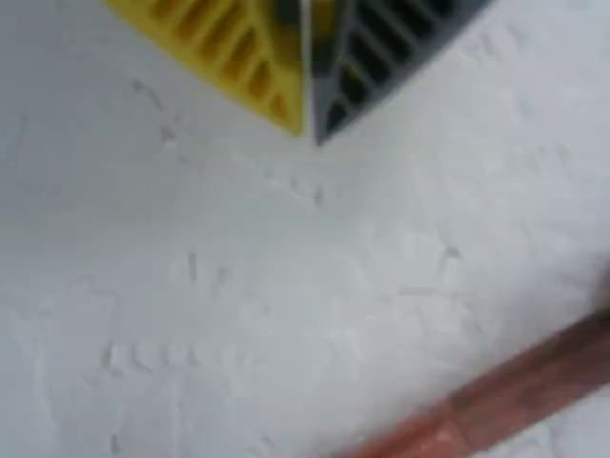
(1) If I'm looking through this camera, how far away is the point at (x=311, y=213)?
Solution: ~162 mm
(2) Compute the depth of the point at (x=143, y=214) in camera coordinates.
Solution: ~163 mm
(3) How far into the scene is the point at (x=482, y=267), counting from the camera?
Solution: ~158 mm
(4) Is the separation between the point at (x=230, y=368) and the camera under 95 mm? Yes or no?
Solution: No
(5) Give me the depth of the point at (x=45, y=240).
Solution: ~161 mm
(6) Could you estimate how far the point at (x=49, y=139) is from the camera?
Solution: ~168 mm
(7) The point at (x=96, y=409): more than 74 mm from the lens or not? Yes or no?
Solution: Yes
